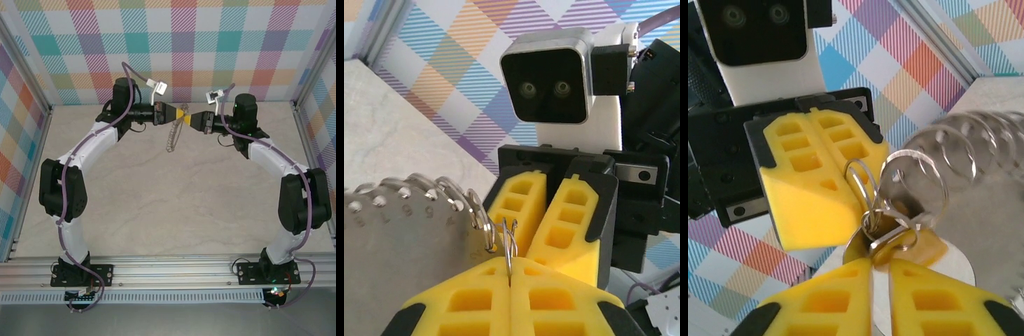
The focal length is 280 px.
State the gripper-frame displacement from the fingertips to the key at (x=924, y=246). 15 millimetres right, 8 millimetres up, 4 millimetres forward
